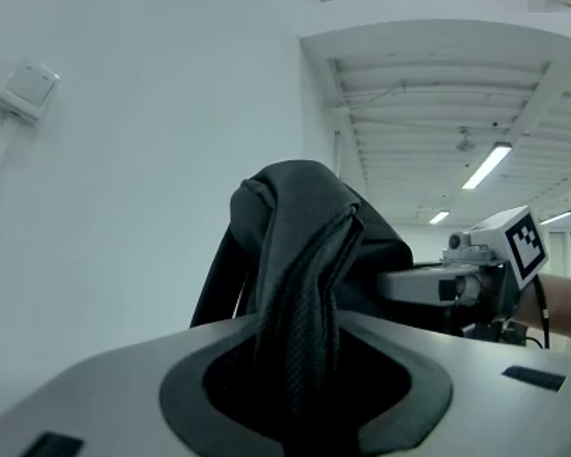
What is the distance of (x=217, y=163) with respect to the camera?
24.53 inches

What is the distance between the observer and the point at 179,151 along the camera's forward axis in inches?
19.47

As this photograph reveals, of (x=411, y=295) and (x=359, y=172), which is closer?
(x=411, y=295)

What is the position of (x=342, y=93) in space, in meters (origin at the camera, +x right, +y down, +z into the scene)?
(0.513, -1.250, 1.693)

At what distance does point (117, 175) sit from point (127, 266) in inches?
7.43

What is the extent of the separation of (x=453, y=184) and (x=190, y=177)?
4.129m

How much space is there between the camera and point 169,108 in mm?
445

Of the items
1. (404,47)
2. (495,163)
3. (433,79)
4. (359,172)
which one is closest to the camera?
(404,47)

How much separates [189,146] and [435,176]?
12.085ft

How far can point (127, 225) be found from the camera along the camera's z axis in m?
0.394

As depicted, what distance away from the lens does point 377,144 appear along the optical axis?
2507 mm

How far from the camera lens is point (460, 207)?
3930 millimetres

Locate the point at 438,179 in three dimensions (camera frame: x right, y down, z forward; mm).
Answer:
(2576, -812, 3012)

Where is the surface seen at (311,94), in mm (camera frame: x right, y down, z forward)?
(174, -951, 1333)

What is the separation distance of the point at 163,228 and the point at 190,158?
199 millimetres

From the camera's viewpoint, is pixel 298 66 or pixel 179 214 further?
pixel 298 66

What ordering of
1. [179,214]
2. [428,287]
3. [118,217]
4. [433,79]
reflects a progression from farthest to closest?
[433,79], [179,214], [118,217], [428,287]

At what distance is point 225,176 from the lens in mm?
663

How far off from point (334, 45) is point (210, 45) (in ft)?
3.446

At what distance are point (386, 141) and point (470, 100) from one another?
3.681ft

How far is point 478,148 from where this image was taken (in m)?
1.959

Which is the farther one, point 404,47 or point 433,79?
point 433,79

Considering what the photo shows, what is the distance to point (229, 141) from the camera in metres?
0.664
